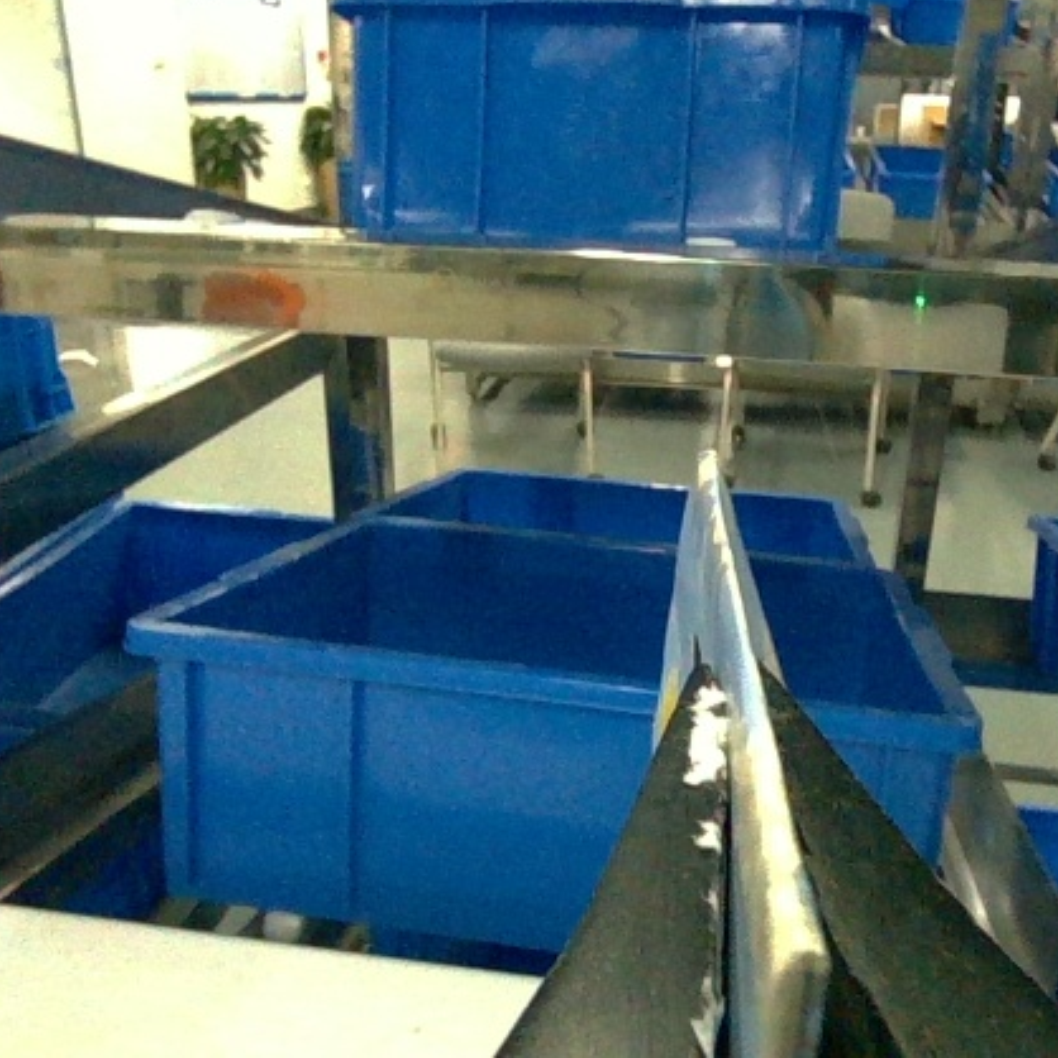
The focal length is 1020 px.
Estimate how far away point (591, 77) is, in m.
0.661
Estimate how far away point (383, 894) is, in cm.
58.5
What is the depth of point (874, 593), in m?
0.846
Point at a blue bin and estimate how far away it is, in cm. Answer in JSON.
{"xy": [573, 110], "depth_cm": 66.7}
